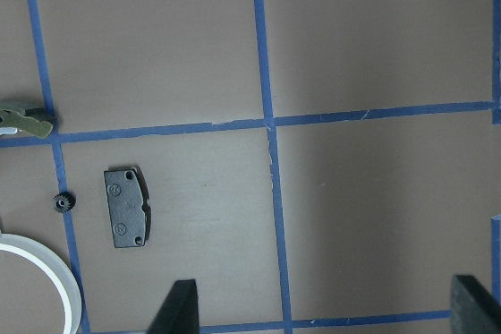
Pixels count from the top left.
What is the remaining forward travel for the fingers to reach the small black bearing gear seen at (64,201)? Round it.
29 cm
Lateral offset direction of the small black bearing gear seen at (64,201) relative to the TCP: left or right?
Left
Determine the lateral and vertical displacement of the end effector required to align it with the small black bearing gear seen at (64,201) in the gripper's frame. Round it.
26 cm left, then 5 cm down
